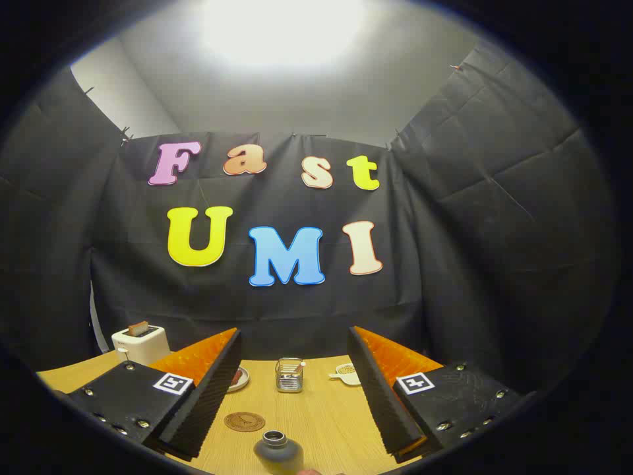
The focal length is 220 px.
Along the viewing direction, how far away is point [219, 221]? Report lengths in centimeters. About 85.9 centimeters
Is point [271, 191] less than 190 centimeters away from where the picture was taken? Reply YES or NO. YES
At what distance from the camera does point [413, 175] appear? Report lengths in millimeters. About 931 millimeters
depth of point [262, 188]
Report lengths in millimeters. About 934 millimeters
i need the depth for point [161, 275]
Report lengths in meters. About 0.750 meters
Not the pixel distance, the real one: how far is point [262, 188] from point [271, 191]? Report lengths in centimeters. About 4.8 centimeters
